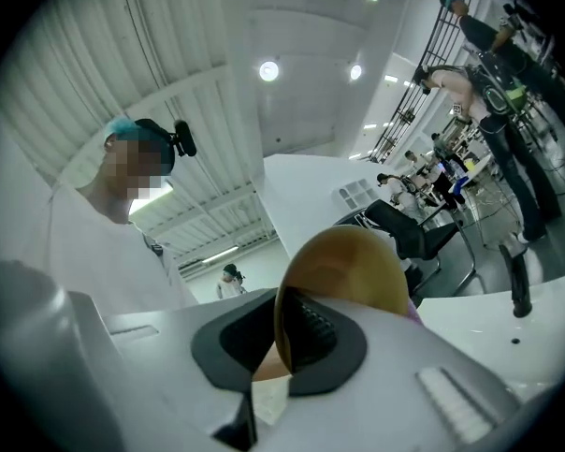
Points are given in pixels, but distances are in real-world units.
need distance the point at (241, 162) to the point at (328, 163)
about 2.56 metres

Guess how far the point at (228, 188) is from the lens.
about 2.59 metres

What depth would a depth sensor at the camera report for the point at (340, 145)?
about 7.00 metres

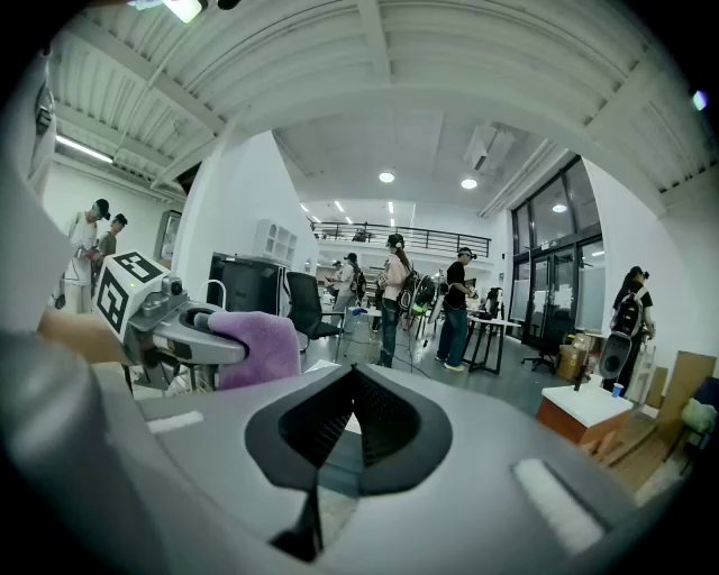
need distance the point at (230, 236) to the point at (469, 379)
about 4.04 metres

Guess how far the point at (230, 236) is from the lens.
about 2.35 metres

What depth would a depth sensor at the camera report for the point at (300, 317)?
about 1.78 metres

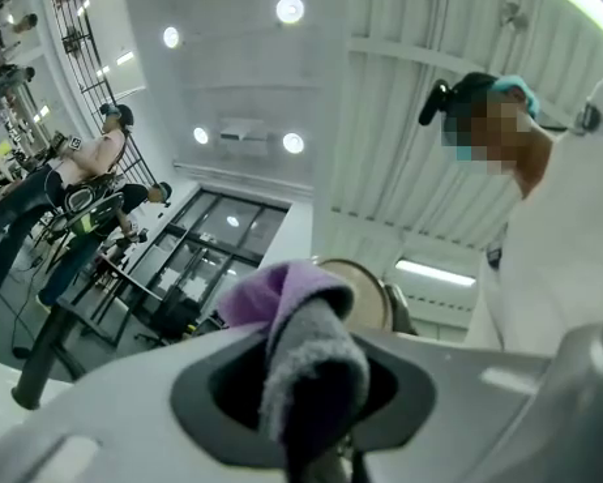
need distance the point at (409, 94) to the point at (409, 125)
about 0.29 metres

Guess how far the point at (192, 222) is from the lens.
about 5.63 metres

What depth would a depth sensor at the camera report for the point at (110, 238)?
about 4.21 metres

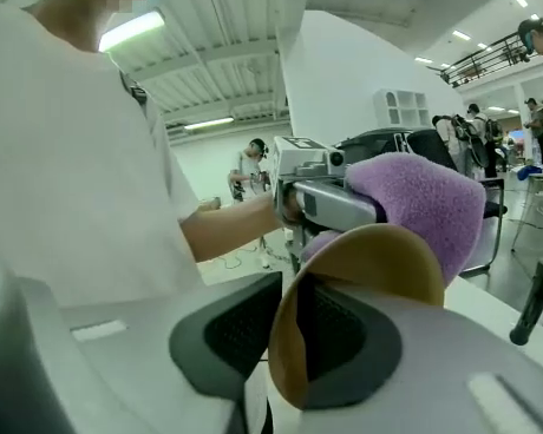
need distance the point at (333, 103) to the point at (314, 27)
about 1.47 metres

Guess how far the point at (314, 27) is from the lens.
about 1.93 metres

What depth would a depth sensor at the camera report for the point at (380, 67)?
about 2.14 metres

